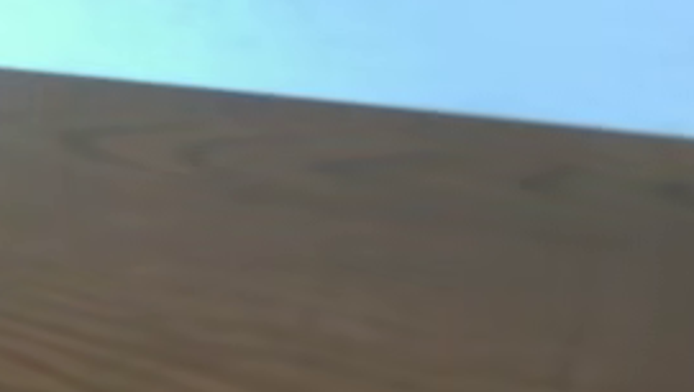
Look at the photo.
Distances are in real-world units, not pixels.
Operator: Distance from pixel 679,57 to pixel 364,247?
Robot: Straight line: 10.8 in.
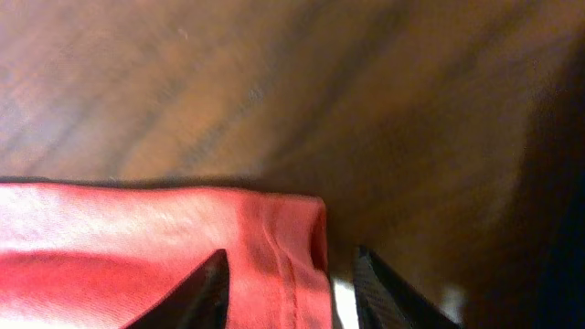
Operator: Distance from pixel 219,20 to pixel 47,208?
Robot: Straight line: 4.7 in.
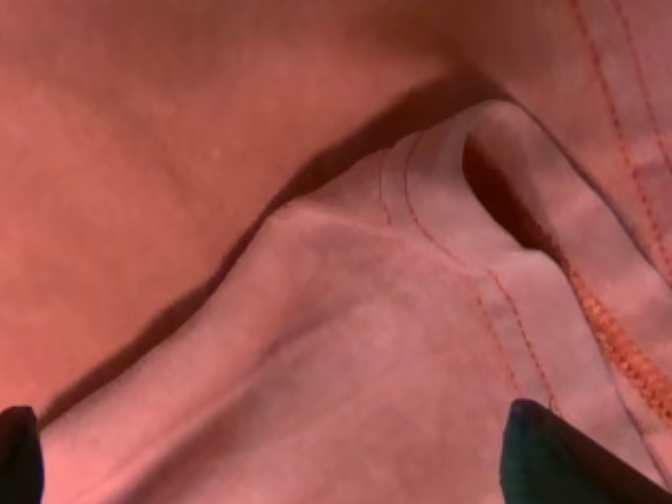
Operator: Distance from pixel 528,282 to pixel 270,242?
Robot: Straight line: 2.2 in.
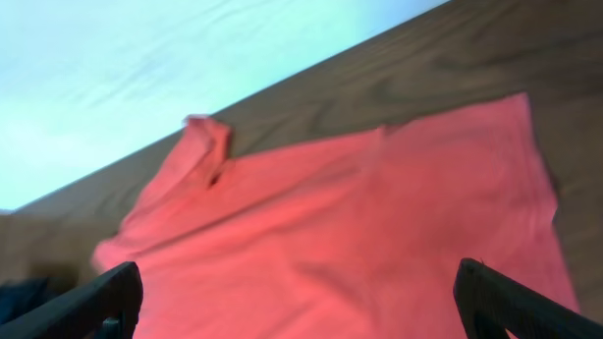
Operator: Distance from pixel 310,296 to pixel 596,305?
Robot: Straight line: 10.1 in.
